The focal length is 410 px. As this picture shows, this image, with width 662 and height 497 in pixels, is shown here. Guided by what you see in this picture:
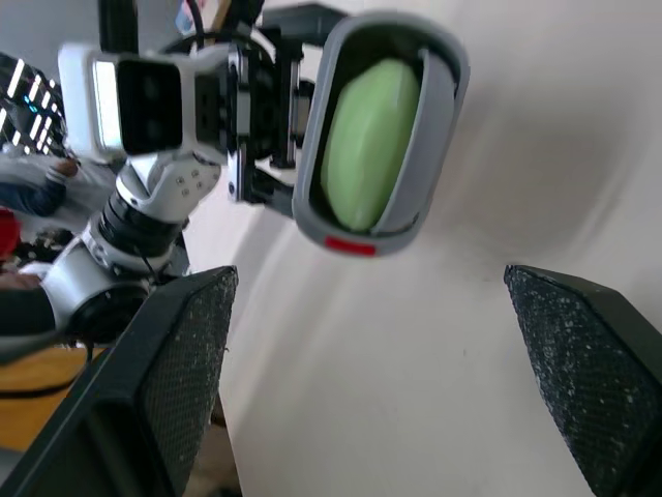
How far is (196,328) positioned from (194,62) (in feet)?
0.535

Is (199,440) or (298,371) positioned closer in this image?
(199,440)

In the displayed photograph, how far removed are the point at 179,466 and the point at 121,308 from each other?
31.1cm

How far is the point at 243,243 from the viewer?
399mm

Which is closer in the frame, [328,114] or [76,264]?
[328,114]

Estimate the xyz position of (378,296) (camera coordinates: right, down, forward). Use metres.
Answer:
(0.024, 0.025, 0.217)

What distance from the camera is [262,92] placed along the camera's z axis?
20.7cm

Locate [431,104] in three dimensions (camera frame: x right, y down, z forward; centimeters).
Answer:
(2.7, -3.9, 10.9)

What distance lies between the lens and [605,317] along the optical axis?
6.7 centimetres

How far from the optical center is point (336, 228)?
0.410 feet

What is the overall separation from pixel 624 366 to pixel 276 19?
188 millimetres

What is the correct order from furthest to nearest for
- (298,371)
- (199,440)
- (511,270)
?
(298,371) → (511,270) → (199,440)

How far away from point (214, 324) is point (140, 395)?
0.030 m

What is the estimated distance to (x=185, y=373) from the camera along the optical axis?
6.8cm

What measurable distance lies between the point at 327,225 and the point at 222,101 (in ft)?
0.374

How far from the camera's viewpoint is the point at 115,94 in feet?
0.544

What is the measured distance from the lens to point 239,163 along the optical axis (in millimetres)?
208

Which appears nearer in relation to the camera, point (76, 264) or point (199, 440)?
point (199, 440)

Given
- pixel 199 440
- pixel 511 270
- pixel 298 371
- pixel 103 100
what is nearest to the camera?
pixel 199 440

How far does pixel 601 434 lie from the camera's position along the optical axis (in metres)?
0.067

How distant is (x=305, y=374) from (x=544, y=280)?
0.618 ft

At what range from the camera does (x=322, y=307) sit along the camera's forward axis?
10.09 inches

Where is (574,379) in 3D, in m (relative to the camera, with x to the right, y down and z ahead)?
(0.045, 0.024, 0.074)
